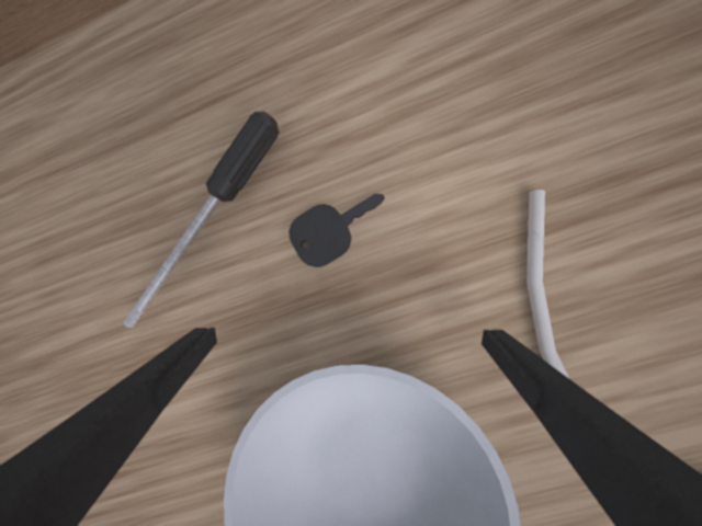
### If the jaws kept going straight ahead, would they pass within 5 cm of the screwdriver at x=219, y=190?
Nope

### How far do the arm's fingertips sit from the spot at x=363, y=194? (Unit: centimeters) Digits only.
6.7

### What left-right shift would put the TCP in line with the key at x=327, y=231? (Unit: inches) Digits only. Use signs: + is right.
-0.4

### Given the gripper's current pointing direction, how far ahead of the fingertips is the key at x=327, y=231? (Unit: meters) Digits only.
0.037

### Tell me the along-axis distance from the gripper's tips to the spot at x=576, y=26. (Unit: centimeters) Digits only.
5.9

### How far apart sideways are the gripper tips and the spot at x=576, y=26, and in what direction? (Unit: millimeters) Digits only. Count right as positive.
102

